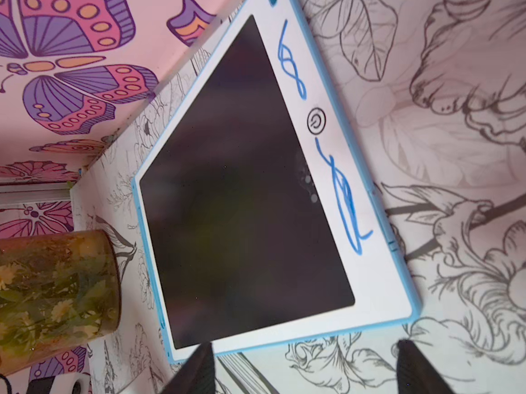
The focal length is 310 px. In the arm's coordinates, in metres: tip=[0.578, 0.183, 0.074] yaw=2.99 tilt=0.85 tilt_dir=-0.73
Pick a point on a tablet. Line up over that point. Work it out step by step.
Tablet: at (273, 254)
Where the gripper would land: (393, 307)
Error right in the image ≈ -0.082 m
Error up in the image ≈ 0.008 m
Image right, in the arm's axes = (cos(yaw), sin(yaw)) = (cos(2.99), sin(2.99)) = (-0.989, 0.151)
Image up, in the arm's axes = (-sin(yaw), cos(yaw)) = (-0.151, -0.989)
Move = error right × image right + error up × image up = -0.082 × (-0.989, 0.151) + 0.008 × (-0.151, -0.989) = (0.080, -0.020) m
New position = tip + move = (0.578, 0.183) + (0.080, -0.020) = (0.658, 0.163) m
Distance to move = √(0.080² + (-0.020)²) = 0.082 m
Lined up before moving (within 0.02 m)? 0.082 ≥ 0.02, so no
